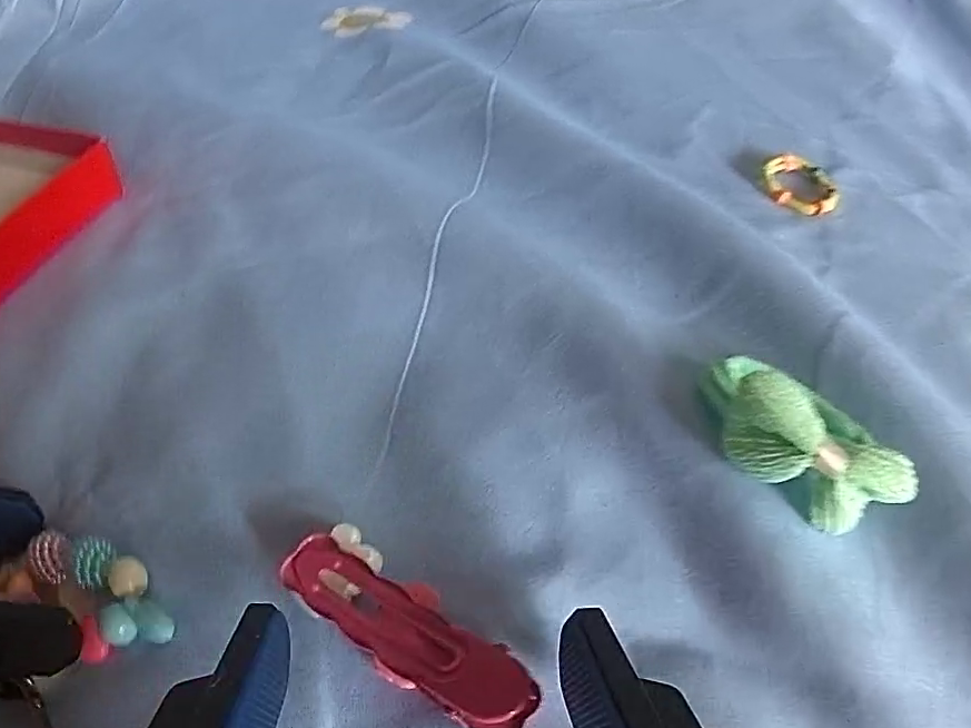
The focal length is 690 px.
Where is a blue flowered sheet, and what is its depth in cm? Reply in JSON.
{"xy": [516, 16], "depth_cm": 28.1}
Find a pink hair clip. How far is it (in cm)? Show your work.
Position in the image: (405, 639)
Endpoints: (379, 675), (438, 599)
Size in pixels = √((438 − 379)² + (675 − 599)²) = 96 px
Real size ≈ 1.9 cm
Depth = focal length × real size ÷ size in pixels = 690 × 1.9 ÷ 96 = 13.7 cm
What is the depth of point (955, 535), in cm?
12.0
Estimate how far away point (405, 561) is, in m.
0.145
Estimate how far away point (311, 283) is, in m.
0.194
